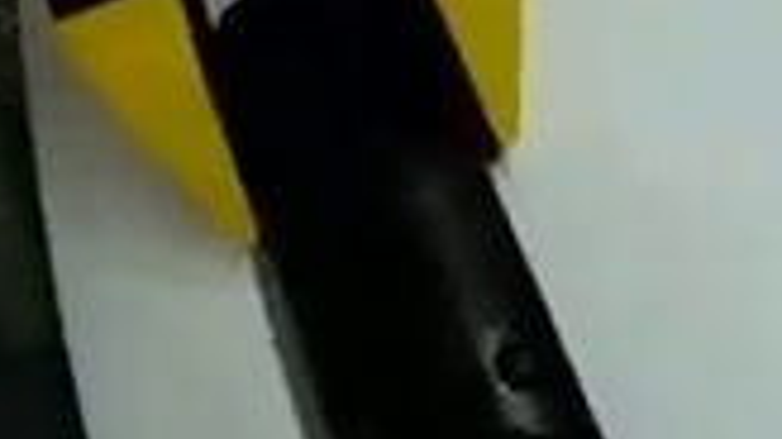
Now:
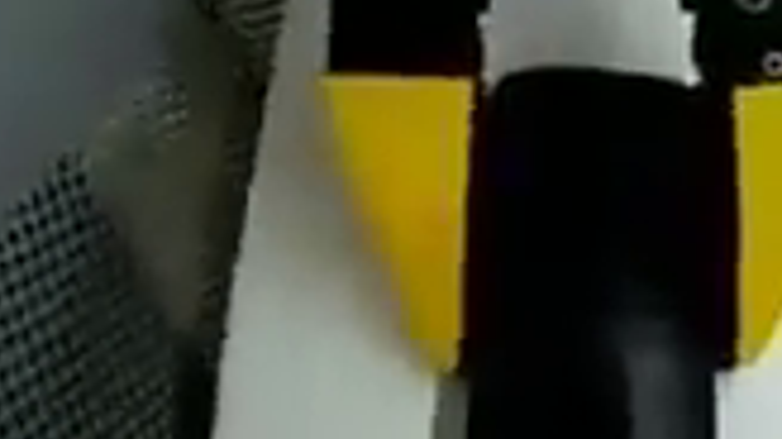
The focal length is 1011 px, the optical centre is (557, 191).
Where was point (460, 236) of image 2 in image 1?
[210, 129]
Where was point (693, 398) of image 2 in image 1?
[475, 204]
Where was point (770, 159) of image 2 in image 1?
out of view
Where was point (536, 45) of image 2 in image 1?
out of view
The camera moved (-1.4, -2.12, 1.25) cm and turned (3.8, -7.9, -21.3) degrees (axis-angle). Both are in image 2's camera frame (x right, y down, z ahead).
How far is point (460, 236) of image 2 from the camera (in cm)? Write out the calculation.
In image 1: (210, 129)
Lens distortion: too large to triangulate
Depth ≈ 14.6 cm
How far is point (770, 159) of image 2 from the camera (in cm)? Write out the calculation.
In image 1: out of view, so can't triangulate
Depth ≈ 14.4 cm
